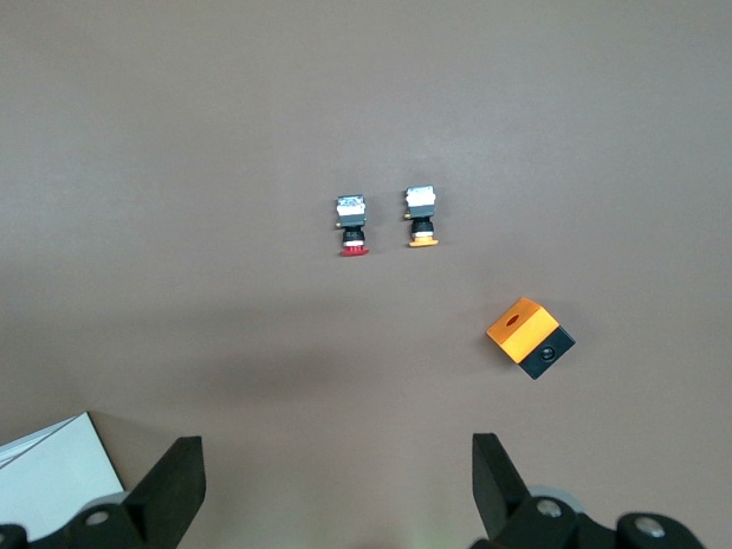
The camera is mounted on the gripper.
So how far away from us is pixel (56, 460) in this picture?
Answer:
22.5in
Can you measure pixel (173, 130) to pixel (56, 460)?
Answer:
17.7in
Checking: how far is pixel (173, 130) from my camera right now?
Answer:
24.1in
Determine whether pixel (371, 454) is located at a distance greater than 50in from the camera. Yes or no?
Answer:
No
Please give distance of pixel (666, 50) from pixel (13, 148).
Answer:
34.6in
If you stretched a string from pixel (379, 363) straight to pixel (371, 454), how long would it be?
Answer:
5.5in
